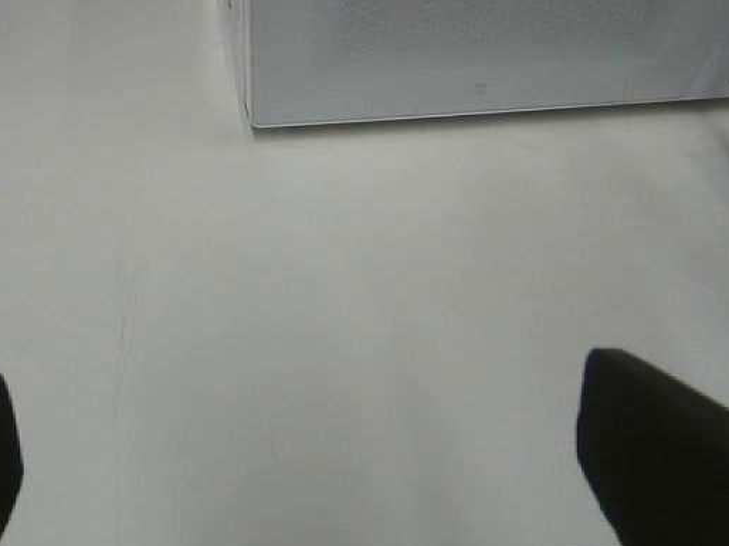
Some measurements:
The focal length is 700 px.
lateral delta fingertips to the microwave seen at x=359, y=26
Right: 4.3 cm.
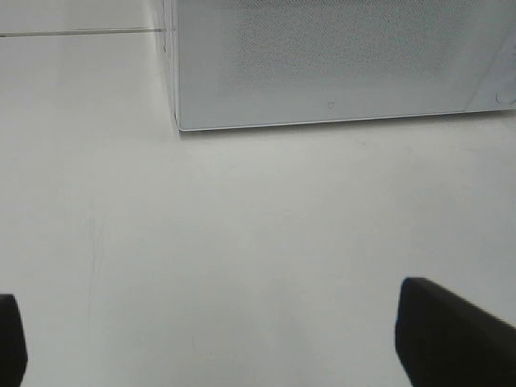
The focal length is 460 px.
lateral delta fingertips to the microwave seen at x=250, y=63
Right: 4.3 cm.
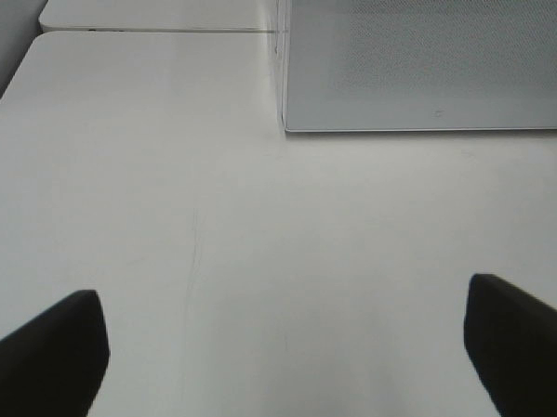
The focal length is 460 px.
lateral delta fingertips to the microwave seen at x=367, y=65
Right: 8.9 cm.
